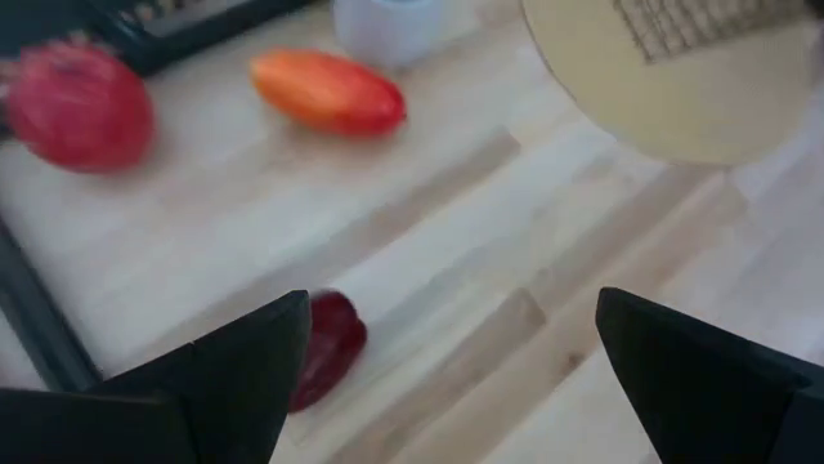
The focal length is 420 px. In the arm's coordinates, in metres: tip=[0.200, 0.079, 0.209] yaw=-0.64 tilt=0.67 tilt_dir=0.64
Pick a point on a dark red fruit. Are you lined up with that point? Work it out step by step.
Dark red fruit: pixel (328, 340)
Going straight down, the gripper lands at: (369, 341)
Error right in the image ≈ -0.028 m
Error up in the image ≈ -0.001 m
Image right, in the arm's axes = (cos(yaw), sin(yaw)) = (cos(-0.64), sin(-0.64)) = (0.802, -0.597)
Image up, in the arm's axes = (-sin(yaw), cos(yaw)) = (0.597, 0.802)
Move = error right × image right + error up × image up = -0.028 × (0.802, -0.597) + (-0.001) × (0.597, 0.802) = (-0.023, 0.016) m
New position = tip + move = (0.200, 0.079) + (-0.023, 0.016) = (0.177, 0.095) m
Length of the move = √((-0.023)² + 0.016²) = 0.028 m
Lined up (within 0.02 m)? 0.028 ≥ 0.02, so no
